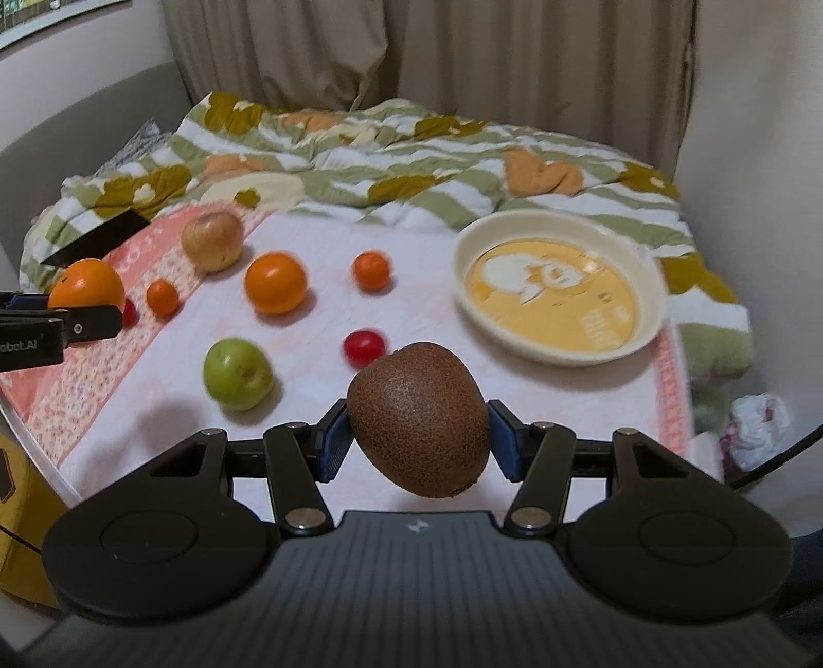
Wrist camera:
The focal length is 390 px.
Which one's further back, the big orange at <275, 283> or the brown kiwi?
the big orange
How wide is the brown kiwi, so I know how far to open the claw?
around 1.8 inches
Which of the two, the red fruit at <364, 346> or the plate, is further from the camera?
the plate
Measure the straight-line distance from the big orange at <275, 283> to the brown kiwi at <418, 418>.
around 9.2 inches
